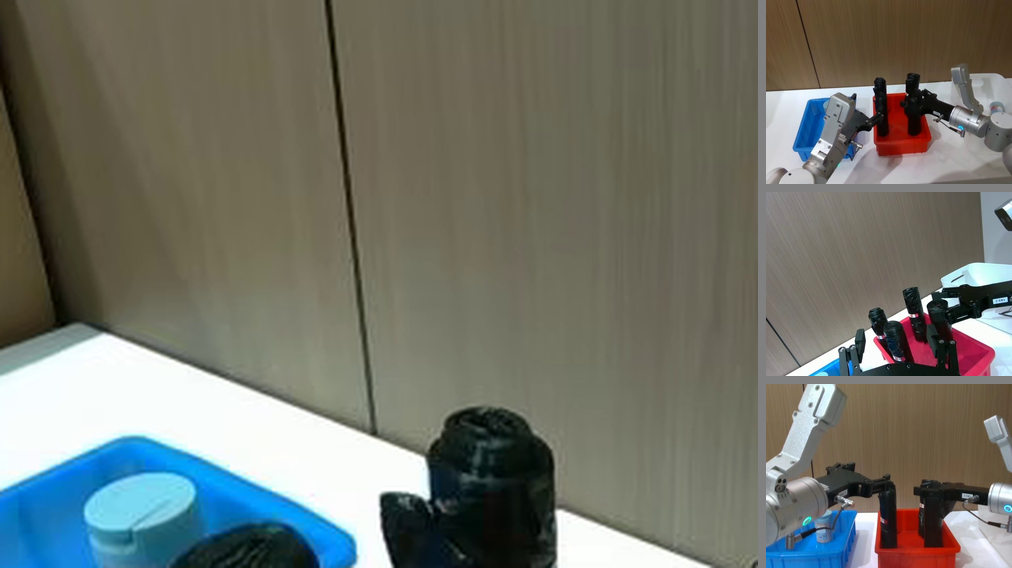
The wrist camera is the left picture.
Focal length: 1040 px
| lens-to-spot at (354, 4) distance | 57.8 centimetres |
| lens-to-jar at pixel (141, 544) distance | 42.5 centimetres |
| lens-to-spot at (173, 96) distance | 72.5 centimetres |
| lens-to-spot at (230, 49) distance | 66.4 centimetres |
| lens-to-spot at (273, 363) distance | 73.3 centimetres |
